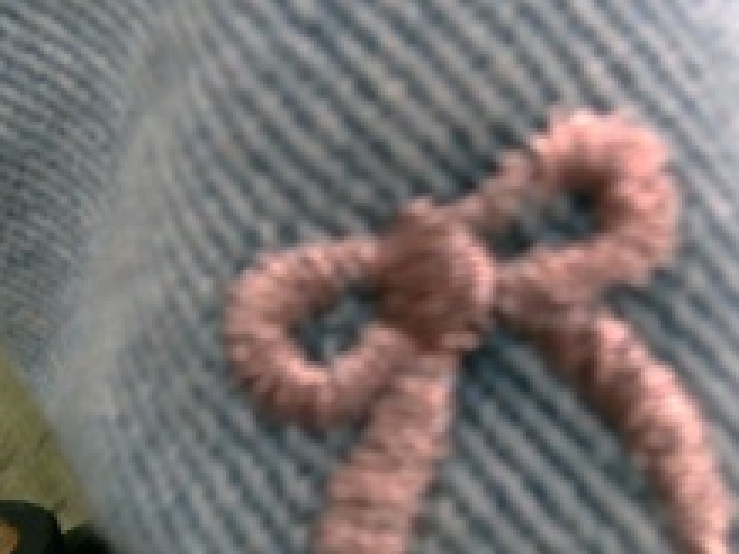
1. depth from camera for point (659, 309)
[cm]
~4.8 centimetres.
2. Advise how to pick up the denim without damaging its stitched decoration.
Grip the plain fabric, avoiding the stitching.
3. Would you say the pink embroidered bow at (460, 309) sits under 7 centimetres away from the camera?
Yes.
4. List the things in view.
A pink embroidered bow on blue denim fabric, with a dark rounded object and a patch of greenish surface in the lower-left corner.
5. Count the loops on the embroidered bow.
Two loops.
